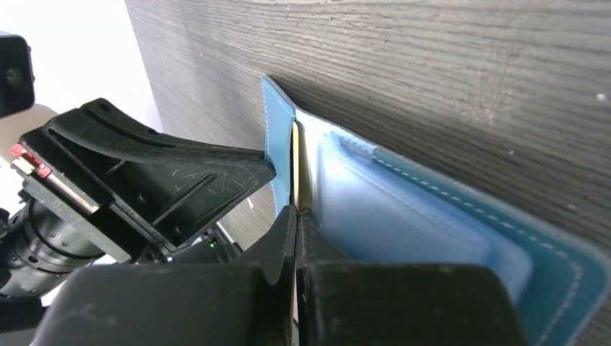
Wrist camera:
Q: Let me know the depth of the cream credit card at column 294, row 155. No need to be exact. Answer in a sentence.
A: I'd say 0.15 m.
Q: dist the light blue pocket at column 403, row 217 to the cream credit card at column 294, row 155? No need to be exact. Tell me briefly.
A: Just about 0.07 m.
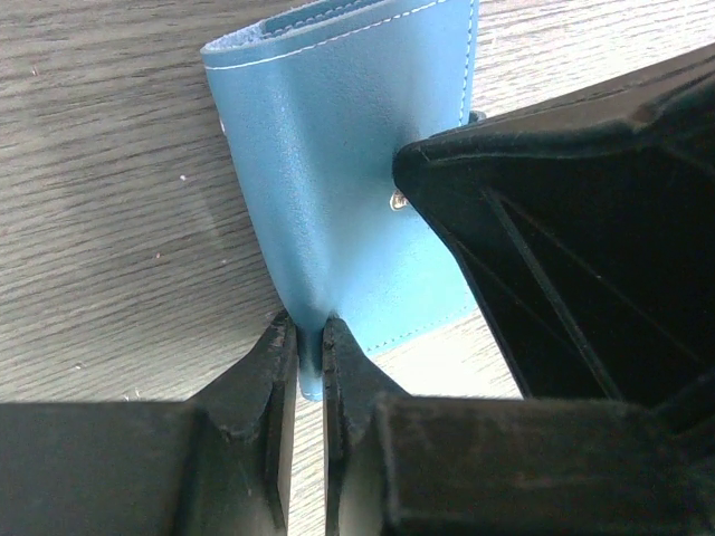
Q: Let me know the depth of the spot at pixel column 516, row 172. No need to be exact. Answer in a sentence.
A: I'd say 0.09 m.
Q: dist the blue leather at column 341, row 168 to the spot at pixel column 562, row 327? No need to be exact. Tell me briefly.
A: Just about 0.06 m.
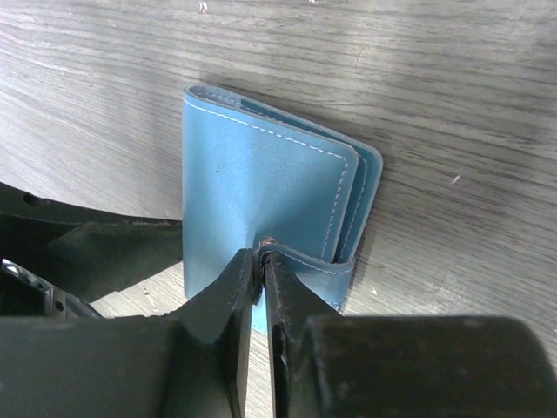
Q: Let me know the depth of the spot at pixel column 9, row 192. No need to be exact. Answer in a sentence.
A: I'd say 0.15 m.
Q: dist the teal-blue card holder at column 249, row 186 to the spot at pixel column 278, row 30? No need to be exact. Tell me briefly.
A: Just about 0.05 m.
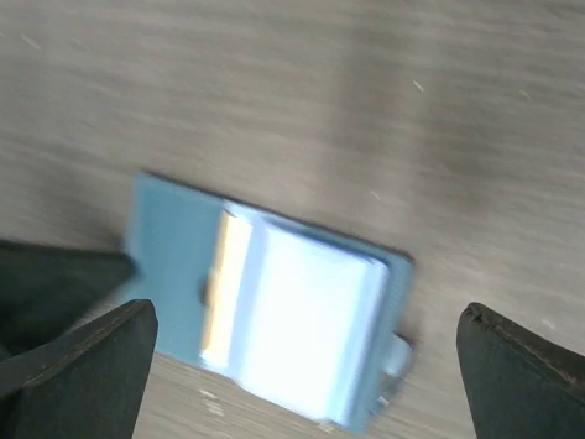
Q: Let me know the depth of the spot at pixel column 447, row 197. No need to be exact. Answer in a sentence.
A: I'd say 0.24 m.
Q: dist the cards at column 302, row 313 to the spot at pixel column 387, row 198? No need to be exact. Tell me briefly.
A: Just about 0.07 m.
